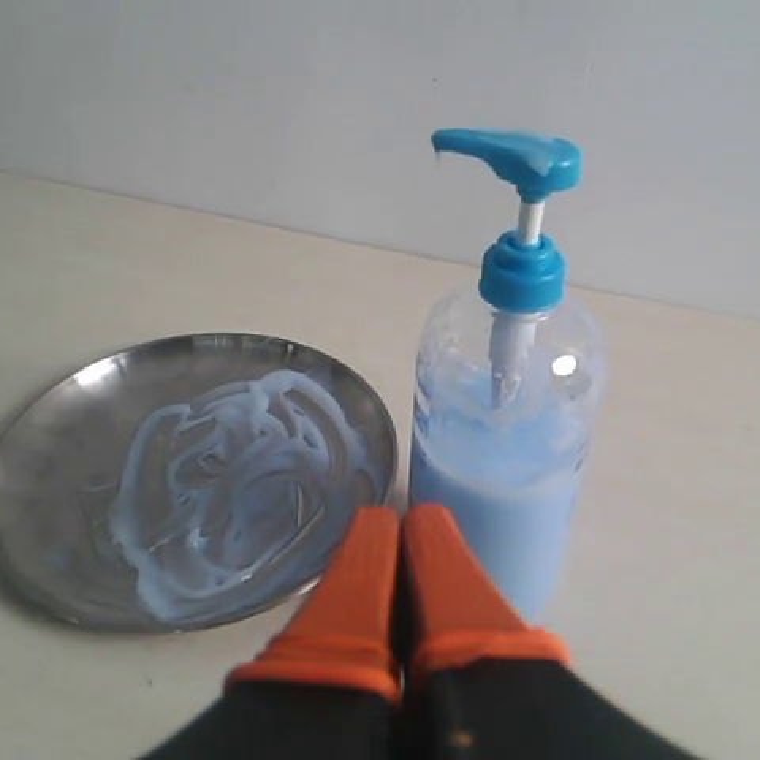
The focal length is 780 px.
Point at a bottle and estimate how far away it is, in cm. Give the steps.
Position in the image: (510, 355)
Endpoints: (416, 368), (602, 381)
Span in pixels = sqrt((602 - 416)^2 + (381 - 368)^2) = 186 px
Physical span ≈ 8.4 cm
Distance from the camera = focal length * physical span / span in pixels = 780 * 8.4 / 186 = 35.2 cm
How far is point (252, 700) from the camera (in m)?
0.070
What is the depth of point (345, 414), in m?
0.553
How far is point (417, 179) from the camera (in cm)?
68.5
